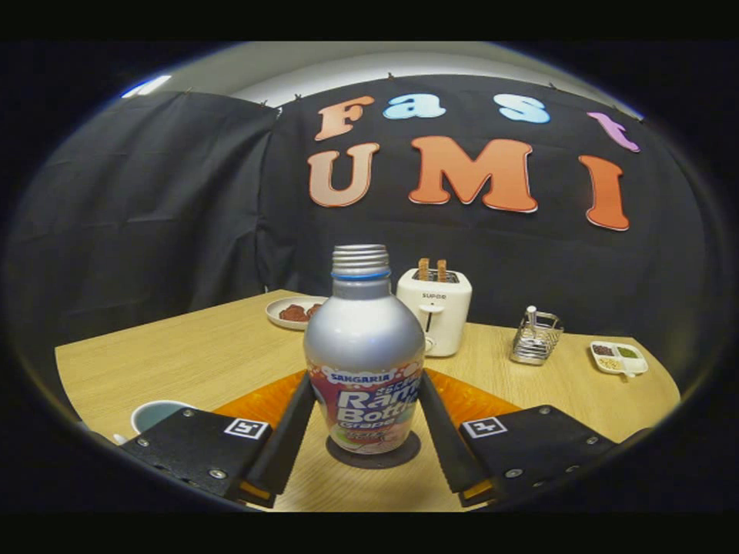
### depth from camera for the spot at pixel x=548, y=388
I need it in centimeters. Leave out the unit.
29.1

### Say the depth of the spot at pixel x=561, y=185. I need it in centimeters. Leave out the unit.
51.9

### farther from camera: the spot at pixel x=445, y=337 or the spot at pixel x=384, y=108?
spot at pixel x=384, y=108

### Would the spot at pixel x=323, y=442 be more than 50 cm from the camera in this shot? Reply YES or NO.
NO

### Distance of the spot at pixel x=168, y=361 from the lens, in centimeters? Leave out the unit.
30.5

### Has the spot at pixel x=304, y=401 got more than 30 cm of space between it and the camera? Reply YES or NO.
NO

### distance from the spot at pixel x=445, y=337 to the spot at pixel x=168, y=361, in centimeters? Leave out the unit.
48.8

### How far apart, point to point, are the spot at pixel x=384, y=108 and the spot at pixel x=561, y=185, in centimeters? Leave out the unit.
64.3

